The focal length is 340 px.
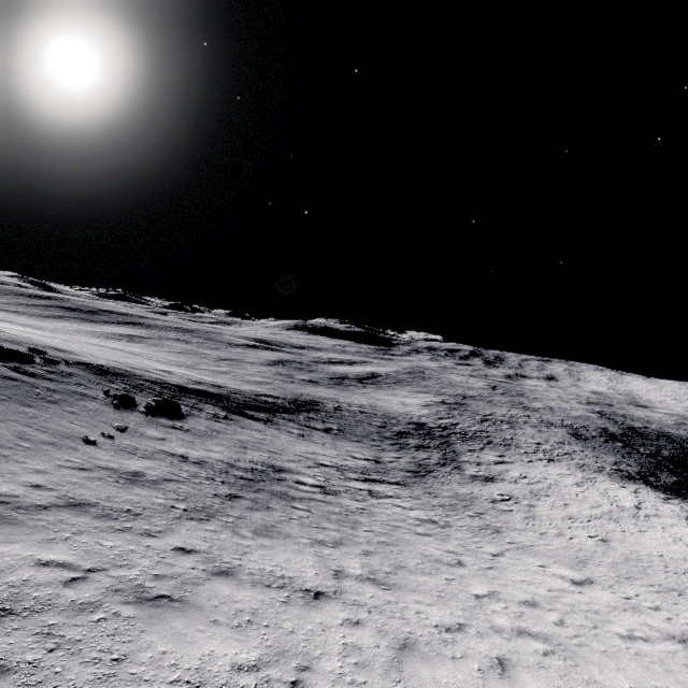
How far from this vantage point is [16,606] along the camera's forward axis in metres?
5.05

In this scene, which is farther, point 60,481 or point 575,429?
point 575,429

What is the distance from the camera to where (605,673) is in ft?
25.4

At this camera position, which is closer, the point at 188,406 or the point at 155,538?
the point at 155,538

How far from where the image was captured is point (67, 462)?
10.7 metres

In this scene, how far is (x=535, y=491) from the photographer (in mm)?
25703

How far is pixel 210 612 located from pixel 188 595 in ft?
1.95

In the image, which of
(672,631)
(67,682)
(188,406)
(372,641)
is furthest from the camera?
(188,406)

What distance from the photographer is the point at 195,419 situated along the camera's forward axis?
72.9 ft

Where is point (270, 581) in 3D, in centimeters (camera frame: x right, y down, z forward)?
(-171, 551, 799)

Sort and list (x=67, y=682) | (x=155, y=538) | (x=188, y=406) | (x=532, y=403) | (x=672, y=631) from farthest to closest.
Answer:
(x=532, y=403) > (x=188, y=406) > (x=672, y=631) > (x=155, y=538) > (x=67, y=682)

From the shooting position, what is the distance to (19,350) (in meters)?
20.6

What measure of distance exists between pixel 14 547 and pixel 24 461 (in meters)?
4.72

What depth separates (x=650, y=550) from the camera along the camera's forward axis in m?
17.7

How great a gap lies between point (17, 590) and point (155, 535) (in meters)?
3.08

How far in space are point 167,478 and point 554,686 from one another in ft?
39.3

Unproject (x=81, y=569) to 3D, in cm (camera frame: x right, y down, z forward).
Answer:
(-480, 411, 629)

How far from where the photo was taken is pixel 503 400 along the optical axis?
65688 mm

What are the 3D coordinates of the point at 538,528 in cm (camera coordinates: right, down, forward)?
(1078, 1024, 1911)

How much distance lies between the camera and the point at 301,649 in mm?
6102

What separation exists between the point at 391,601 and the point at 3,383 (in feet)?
60.7

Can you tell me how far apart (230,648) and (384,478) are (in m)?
18.1

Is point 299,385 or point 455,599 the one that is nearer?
point 455,599
